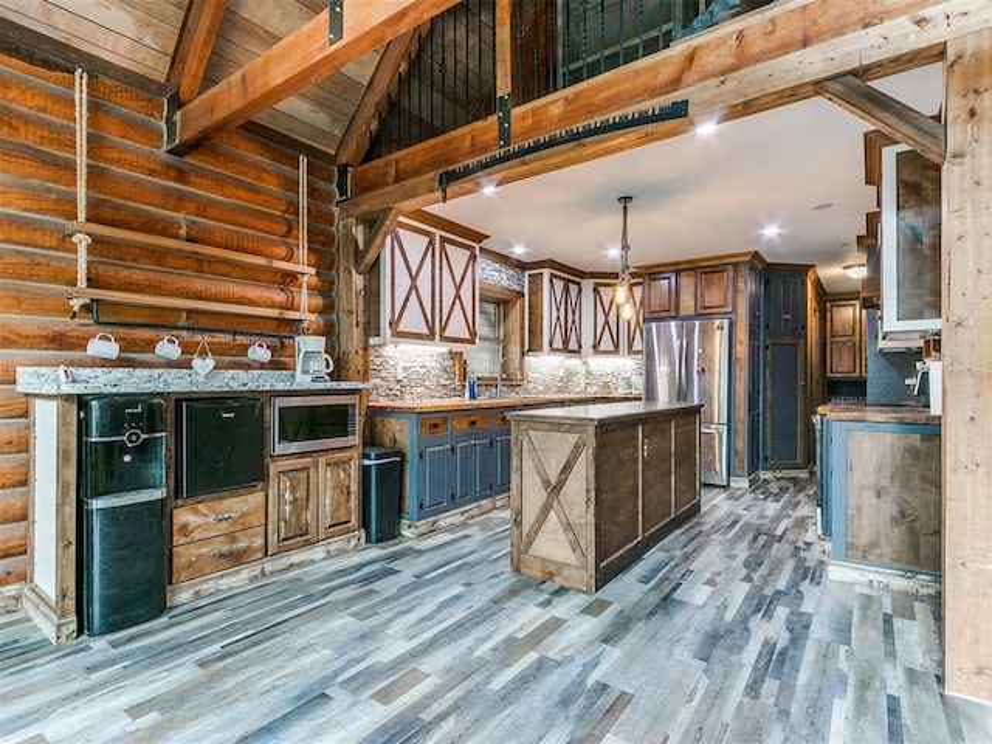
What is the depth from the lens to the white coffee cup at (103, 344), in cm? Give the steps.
Edges: (86, 346), (119, 346)
True size across the line of sight: about 18.8 cm
Size in pixels = 119 - 86 = 33 px
Focal length: about 530 px
Distance from the camera = focal length * true size / size in pixels = 530 * 18.8 / 33 = 301.9 cm
